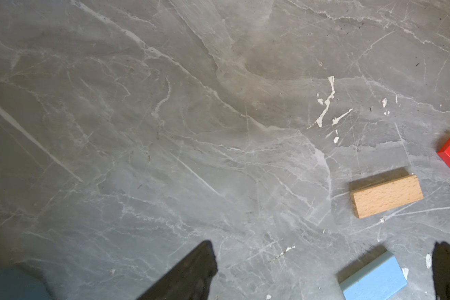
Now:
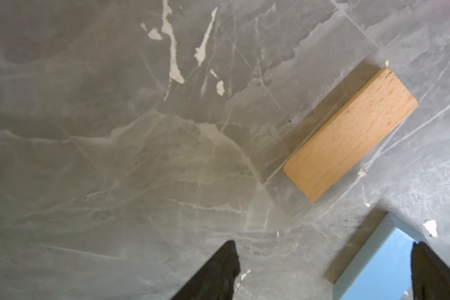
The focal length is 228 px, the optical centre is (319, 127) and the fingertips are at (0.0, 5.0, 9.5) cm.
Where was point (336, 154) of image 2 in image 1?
[380, 200]
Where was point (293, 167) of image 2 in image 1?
[357, 195]
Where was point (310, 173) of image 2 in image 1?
[364, 202]
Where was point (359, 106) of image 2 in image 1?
[398, 184]
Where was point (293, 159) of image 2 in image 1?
[358, 191]
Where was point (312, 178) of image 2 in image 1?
[365, 205]
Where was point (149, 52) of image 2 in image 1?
[313, 106]
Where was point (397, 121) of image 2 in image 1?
[411, 200]
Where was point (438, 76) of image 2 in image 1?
[431, 192]
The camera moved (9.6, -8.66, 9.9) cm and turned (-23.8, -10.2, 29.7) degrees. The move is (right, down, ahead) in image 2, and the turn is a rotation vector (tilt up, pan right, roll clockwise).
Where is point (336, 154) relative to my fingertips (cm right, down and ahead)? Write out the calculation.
Match in image 1: (380, 200)
Lens distortion: small
Without the rotation = (380, 200) rotated by (23.8, 10.2, -29.7) degrees = (429, 56)
Shift in y = 56 - 154 = -98 px
Pixels from centre = 56 - 127 = -71 px
Depth = (focal length * move down - pixels from centre * move ahead) / shift = (228 * (-8.66) - (-71) * 9.9) / (-98) = (-1974.48 - (-702.9)) / (-98) = -1271.58 / (-98) = 13.0 cm
Right of the camera ~ 0.9 cm
Down from the camera ~ 1.4 cm
From the fingertips = (right, down, depth) - fingertips = (0.9, 1.4, 13.0) - (0.0, 5.0, 9.5) = (0.9, -3.6, 3.5) cm
Between the fingers? no
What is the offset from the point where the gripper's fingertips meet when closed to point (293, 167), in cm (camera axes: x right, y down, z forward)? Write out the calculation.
Match in image 1: (357, 195)
Lens distortion: small
Without the rotation = (357, 195) rotated by (23.8, 10.2, -29.7) degrees = (404, 64)
Shift in x = 404 - 293 = 111 px
Pixels from centre = 404 - 319 = 85 px
Depth = (focal length * move right - pixels from centre * move ahead) / shift = (228 * 9.6 - 85 * 9.9) / 111 = (2188.8 - 841.5) / 111 = 1347.3 / 111 = 12.1 cm
Right of the camera = (x - centre x) * depth / focal length = (293 - 319) * 12.1 / 228 = -1.4 cm
Down from the camera = (y - centre y) * depth / focal length = (167 - 127) * 12.1 / 228 = 2.1 cm
From the fingertips = (right, down, depth) - fingertips = (-1.4, 2.1, 12.1) - (0.0, 5.0, 9.5) = (-1.4, -2.9, 2.6) cm
Between the fingers? no
